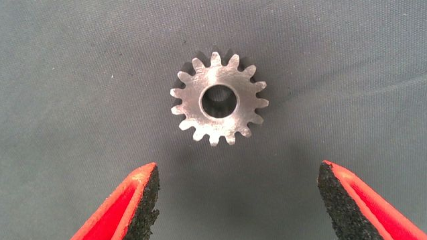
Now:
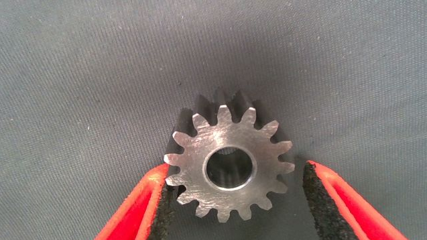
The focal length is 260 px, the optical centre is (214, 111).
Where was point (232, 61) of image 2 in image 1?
[225, 24]
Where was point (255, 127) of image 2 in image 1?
[238, 70]
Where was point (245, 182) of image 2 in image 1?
[231, 114]
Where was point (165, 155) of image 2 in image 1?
[172, 90]
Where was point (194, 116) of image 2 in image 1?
[193, 60]
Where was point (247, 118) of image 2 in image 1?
[232, 62]
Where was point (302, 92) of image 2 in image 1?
[281, 51]
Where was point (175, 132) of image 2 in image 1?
[180, 72]
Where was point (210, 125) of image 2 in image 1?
[205, 66]
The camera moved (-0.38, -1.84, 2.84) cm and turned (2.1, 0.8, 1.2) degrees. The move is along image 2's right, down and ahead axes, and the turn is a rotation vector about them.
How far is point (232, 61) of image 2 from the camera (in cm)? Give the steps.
In image 1: (225, 24)
Lens distortion: small
Without the rotation = (225, 24) rotated by (-2.1, -0.8, -1.2) degrees = (220, 34)
Disparity in y = 34 - 61 = -27 px
Pixels from centre = 34 - 111 = -77 px
Depth = (focal length · move down - pixels from centre · move ahead) / disparity = (260 · (-1.84) - (-77) · 2.84) / (-27) = (-478.4 - (-218.68)) / (-27) = -259.72 / (-27) = 9.6 cm
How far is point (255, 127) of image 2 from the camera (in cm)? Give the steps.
In image 1: (238, 70)
Lens distortion: small
Without the rotation = (238, 70) rotated by (-2.1, -0.8, -1.2) degrees = (233, 79)
Disparity in y = 79 - 127 = -48 px
Pixels from centre = 79 - 111 = -32 px
Depth = (focal length · move down - pixels from centre · move ahead) / disparity = (260 · (-1.84) - (-32) · 2.84) / (-48) = (-478.4 - (-90.88)) / (-48) = -387.52 / (-48) = 8.1 cm
